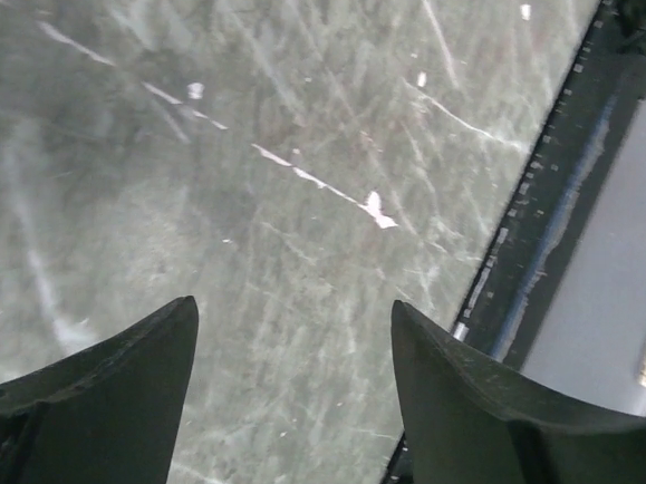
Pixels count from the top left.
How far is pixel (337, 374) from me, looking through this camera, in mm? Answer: 315mm
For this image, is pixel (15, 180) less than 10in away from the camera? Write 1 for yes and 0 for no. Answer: 1
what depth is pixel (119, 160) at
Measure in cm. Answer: 20.4cm
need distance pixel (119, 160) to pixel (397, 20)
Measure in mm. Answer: 170mm
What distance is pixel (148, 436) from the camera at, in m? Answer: 0.105m
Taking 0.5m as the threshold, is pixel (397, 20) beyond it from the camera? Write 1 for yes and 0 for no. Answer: 0
